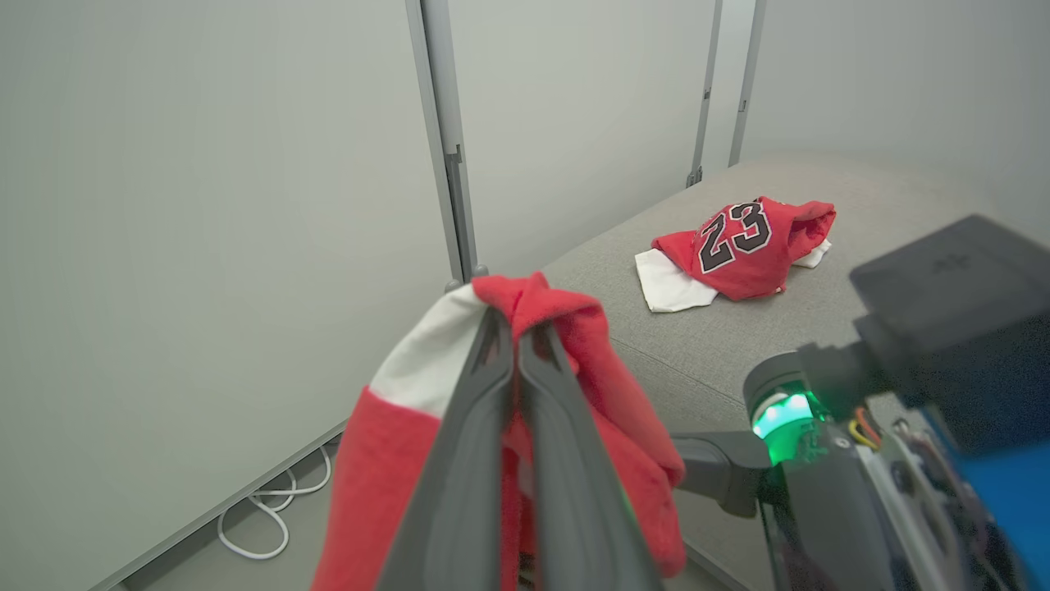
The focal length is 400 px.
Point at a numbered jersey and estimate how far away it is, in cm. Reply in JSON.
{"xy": [764, 232], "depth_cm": 44.4}
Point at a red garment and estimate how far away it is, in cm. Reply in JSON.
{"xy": [636, 437], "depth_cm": 10.5}
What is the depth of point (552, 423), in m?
0.065
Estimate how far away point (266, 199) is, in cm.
53.3
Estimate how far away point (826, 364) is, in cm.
7.7
